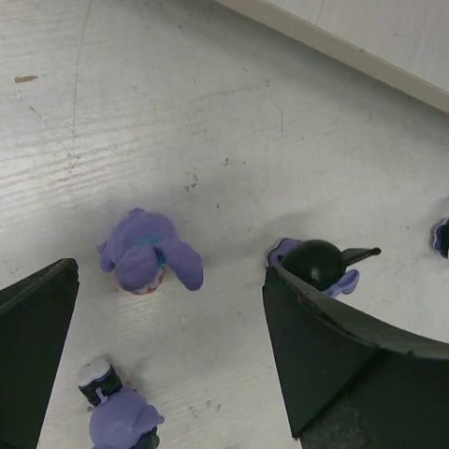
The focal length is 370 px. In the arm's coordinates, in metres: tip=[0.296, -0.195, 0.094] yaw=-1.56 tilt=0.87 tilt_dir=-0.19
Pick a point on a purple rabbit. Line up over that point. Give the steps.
Purple rabbit: at (144, 243)
Where the gripper would land: (168, 270)
Gap right in the picture ≈ -0.008 m
Gap up in the picture ≈ 0.010 m
Picture right, in the arm's axes = (cos(yaw), sin(yaw)) = (cos(-1.56), sin(-1.56)) = (0.011, -1.000)
Picture up, in the arm's axes = (-sin(yaw), cos(yaw)) = (1.000, 0.011)
Move = gap right × picture right + gap up × picture up = -0.008 × (0.011, -1.000) + 0.010 × (1.000, 0.011) = (0.010, 0.008) m
Goal = tip + move = (0.296, -0.195) + (0.010, 0.008) = (0.306, -0.187) m
Length of the move = √(0.010² + 0.008²) = 0.013 m
Lined up already (within 0.02 m)? 0.013 < 0.02, so yes
